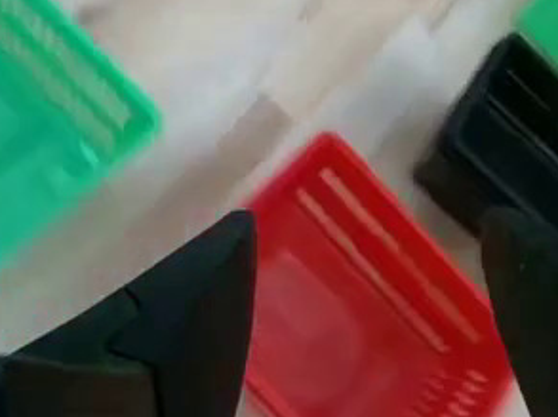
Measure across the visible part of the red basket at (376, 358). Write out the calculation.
Real size ≈ 11.5 cm
Edge pixels: (267, 410), (442, 255)
Apparent size = √((442 − 267)² + (410 − 255)²) = 234 px
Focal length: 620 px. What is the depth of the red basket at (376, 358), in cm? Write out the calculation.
Depth = focal length × real size / apparent size = 620 × 11.5 / 234 = 30.5 cm
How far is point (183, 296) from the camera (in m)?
0.07
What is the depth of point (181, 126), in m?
0.34
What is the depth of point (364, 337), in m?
0.34
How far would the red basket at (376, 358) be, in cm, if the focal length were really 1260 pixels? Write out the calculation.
Depth = focal length × real size / apparent size = 1260 × 11.5 / 234 = 61.9 cm
